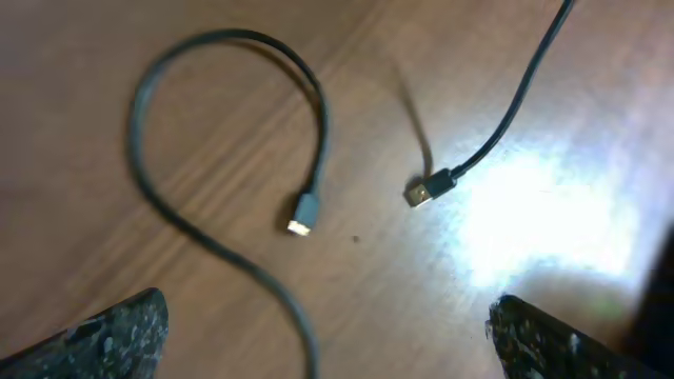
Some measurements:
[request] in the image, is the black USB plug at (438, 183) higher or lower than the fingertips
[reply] Higher.
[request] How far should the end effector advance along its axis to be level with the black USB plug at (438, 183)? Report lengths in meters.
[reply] Approximately 0.158 m.
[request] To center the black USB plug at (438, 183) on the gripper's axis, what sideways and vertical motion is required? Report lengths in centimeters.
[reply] Right by 7.5 cm / down by 3.4 cm.
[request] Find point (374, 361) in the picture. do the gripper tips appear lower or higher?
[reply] Higher.
